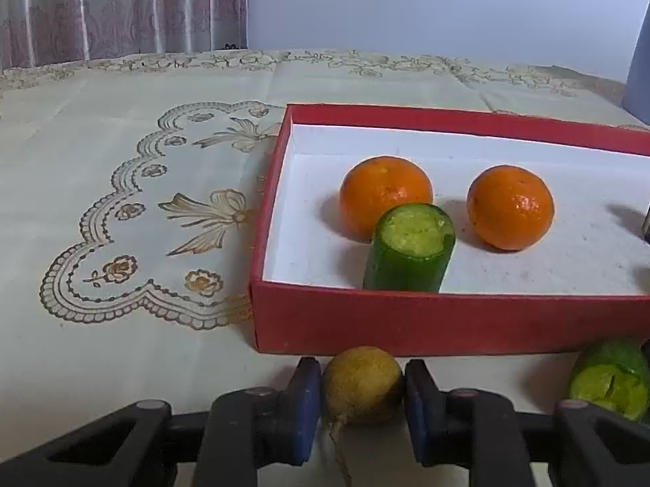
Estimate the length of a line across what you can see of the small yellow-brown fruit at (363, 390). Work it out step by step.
True size ≈ 2.4 cm
Endpoints: (363, 346), (363, 423)
Size in the image = 423 − 346 = 77 px
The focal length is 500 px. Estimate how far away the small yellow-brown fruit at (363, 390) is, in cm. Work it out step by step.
Distance = focal length × true size ÷ size in the image = 500 × 2.4 ÷ 77 = 15.6 cm
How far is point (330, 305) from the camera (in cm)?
16.8
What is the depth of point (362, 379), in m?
0.145
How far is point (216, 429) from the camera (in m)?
0.085
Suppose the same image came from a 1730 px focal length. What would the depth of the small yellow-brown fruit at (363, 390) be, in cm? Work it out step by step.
Distance = focal length × true size ÷ size in the image = 1730 × 2.4 ÷ 77 = 53.9 cm
